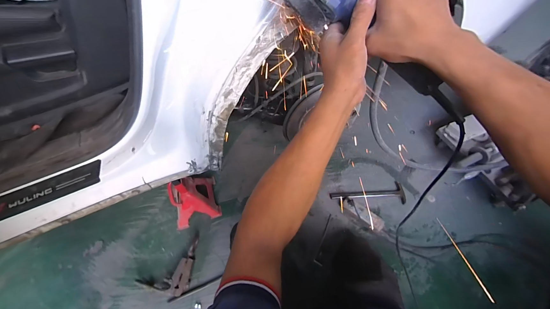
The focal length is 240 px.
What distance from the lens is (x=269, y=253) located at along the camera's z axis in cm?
30.8

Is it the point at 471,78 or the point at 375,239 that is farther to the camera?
the point at 375,239

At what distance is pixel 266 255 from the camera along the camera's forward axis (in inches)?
11.96

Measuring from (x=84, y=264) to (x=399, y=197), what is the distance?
4.446 ft

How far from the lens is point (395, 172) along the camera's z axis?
110.7 centimetres

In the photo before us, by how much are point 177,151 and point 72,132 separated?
0.929 feet

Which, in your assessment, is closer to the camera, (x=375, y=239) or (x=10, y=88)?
(x=10, y=88)

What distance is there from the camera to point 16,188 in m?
0.590

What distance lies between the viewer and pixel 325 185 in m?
1.070

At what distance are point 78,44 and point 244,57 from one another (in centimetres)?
40.0

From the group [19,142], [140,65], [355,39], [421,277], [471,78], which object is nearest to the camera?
[471,78]

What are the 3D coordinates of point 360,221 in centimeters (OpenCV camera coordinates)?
(35.6, 27.7, 97.9)

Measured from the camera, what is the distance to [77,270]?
0.961 m

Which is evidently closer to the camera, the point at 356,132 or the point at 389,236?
the point at 389,236

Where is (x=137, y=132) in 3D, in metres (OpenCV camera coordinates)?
(-0.347, -0.054, 0.594)

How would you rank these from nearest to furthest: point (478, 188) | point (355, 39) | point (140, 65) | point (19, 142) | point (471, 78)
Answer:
point (471, 78) → point (355, 39) → point (140, 65) → point (19, 142) → point (478, 188)

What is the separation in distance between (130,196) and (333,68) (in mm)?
656

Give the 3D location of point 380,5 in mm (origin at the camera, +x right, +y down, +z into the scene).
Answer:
(126, -177, 282)

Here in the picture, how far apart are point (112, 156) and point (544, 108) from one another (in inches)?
30.80

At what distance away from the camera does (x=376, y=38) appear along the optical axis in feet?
0.952

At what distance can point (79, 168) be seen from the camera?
0.603 m

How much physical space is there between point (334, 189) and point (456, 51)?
87.5cm

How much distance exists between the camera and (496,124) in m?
0.247
